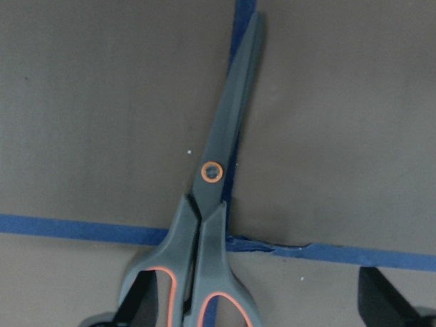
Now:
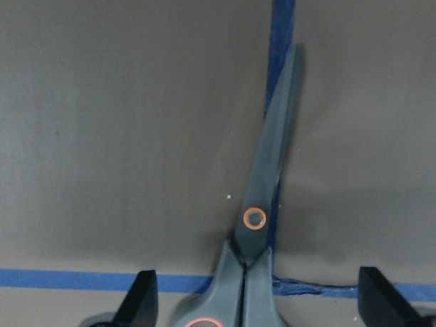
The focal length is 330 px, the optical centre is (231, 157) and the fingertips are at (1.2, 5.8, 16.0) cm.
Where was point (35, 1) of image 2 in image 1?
out of view
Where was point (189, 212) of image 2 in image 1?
[150, 165]
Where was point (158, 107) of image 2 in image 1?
[126, 60]
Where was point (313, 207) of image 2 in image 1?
[267, 167]
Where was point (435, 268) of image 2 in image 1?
[377, 234]
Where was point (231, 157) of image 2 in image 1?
[193, 113]
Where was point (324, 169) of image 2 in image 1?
[279, 132]
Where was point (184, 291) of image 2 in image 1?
[140, 243]
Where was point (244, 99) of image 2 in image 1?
[208, 59]
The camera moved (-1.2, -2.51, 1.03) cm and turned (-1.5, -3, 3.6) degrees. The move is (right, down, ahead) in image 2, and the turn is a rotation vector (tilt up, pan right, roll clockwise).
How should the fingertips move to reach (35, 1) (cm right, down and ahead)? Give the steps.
In image 1: out of view, so can't triangulate
Estimated depth: about 14.3 cm
Right of the camera = (x - centre x) * depth / focal length = (35 - 231) * 14.3 / 330 = -8.5 cm
Down from the camera = (y - centre y) * depth / focal length = (1 - 157) * 14.3 / 330 = -6.8 cm
Offset = (right, down, depth) - fingertips = (-8.5, -6.8, 14.3) - (1.2, 5.8, 16.0) = (-9.7, -12.6, -1.7) cm
Would the fingertips close on that exact spot? no
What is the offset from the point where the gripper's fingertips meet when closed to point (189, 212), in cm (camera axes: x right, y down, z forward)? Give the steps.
In image 1: (150, 165)
Lens distortion: small
Corrected for the turn = (150, 165) rotated by (1.5, 3, -3.6) degrees = (169, 161)
Disparity in y = 161 - 212 = -51 px
Pixels from centre = 161 - 157 = 4 px
Depth = (focal length * move down - pixels from centre * move ahead) / disparity = (330 * (-2.51) - 4 * 1.03) / (-51) = (-828.3 - 4.12) / (-51) = -832.42 / (-51) = 16.3 cm
Right of the camera = (x - centre x) * depth / focal length = (189 - 231) * 16.3 / 330 = -2.1 cm
Down from the camera = (y - centre y) * depth / focal length = (212 - 157) * 16.3 / 330 = 2.7 cm
Offset = (right, down, depth) - fingertips = (-2.1, 2.7, 16.3) - (1.2, 5.8, 16.0) = (-3.3, -3.1, 0.3) cm
Would the fingertips close on that exact spot? no
